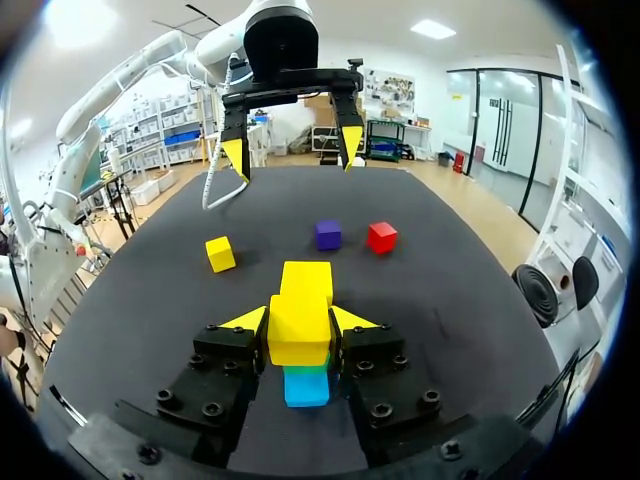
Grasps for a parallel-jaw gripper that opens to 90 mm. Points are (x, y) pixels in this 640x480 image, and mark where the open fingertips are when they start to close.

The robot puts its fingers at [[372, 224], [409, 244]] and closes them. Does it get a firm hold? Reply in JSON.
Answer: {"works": false, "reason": "slips"}

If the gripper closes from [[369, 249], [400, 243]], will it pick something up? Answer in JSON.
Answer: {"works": true}

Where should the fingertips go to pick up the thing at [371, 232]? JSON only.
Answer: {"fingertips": [[361, 231], [401, 252]]}

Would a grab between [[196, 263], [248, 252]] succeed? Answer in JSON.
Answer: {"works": true}

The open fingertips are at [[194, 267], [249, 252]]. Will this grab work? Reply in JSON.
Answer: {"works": true}

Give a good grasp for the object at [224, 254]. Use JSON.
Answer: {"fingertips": [[203, 264], [240, 253]]}

